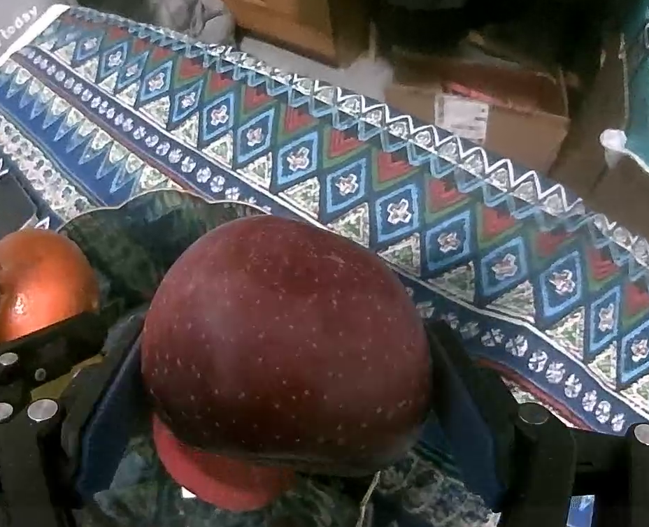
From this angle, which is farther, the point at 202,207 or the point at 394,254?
the point at 202,207

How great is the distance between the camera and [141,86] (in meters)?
0.305

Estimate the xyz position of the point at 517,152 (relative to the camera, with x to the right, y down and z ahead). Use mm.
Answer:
(273, -147, 548)

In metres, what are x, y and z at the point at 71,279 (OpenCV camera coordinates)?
(-0.096, 0.008, 0.145)

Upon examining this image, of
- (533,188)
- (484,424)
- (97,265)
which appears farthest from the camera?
(97,265)

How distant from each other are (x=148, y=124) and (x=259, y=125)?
9.6 centimetres

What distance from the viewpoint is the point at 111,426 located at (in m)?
0.077

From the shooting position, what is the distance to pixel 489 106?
52.5cm

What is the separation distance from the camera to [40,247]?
0.469 ft

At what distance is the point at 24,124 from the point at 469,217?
389mm

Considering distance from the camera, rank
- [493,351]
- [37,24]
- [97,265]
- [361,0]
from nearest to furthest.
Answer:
[493,351], [97,265], [37,24], [361,0]

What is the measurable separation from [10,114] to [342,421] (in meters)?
0.425

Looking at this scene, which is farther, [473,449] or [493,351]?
[493,351]

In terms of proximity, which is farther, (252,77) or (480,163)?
(252,77)

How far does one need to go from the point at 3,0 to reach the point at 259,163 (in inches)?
15.94

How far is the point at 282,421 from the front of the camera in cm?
7.7

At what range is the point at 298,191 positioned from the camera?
0.265m

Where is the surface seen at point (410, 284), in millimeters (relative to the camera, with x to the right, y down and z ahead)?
(48, 12, 236)

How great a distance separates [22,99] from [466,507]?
47.3 cm

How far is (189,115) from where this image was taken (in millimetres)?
294

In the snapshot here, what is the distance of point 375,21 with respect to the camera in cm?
68.7

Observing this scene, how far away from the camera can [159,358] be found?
8.5 cm

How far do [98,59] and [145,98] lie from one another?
0.086 meters
